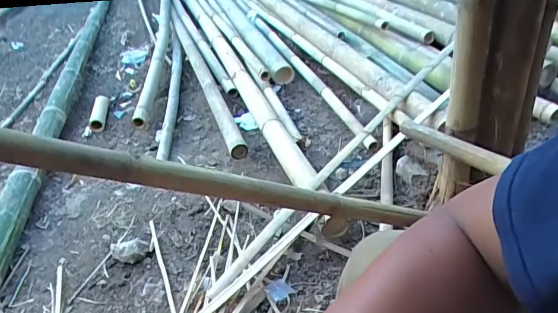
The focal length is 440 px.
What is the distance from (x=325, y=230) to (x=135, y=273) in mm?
485

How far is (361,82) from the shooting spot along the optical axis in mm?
1489

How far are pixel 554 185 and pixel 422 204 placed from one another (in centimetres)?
93.7

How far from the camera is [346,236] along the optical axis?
3.669 ft

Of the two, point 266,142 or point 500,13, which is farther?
point 266,142

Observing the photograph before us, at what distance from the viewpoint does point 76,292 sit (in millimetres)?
1074

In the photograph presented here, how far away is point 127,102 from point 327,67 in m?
0.85

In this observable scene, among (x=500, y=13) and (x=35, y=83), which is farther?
(x=35, y=83)

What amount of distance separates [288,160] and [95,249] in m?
0.59

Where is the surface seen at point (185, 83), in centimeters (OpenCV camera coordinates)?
(-41.2, -32.1, 194.5)

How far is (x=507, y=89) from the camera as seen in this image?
36.09 inches

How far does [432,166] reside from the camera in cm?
115.5

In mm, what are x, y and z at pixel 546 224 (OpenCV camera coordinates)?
(159, 41, 261)

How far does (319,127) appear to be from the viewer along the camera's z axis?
1502 mm

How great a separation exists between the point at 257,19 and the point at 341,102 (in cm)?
107.9

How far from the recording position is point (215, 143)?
1488 millimetres

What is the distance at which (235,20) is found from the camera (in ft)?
8.14

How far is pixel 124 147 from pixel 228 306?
33.23 inches

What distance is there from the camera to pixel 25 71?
2.33m

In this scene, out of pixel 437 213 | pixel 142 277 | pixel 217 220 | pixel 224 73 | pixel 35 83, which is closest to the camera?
pixel 437 213

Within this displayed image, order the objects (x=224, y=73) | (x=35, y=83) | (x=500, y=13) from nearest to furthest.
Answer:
(x=500, y=13)
(x=224, y=73)
(x=35, y=83)

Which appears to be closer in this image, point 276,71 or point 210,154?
point 210,154

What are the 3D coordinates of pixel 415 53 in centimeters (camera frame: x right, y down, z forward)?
(51.0, -38.6, 165.1)
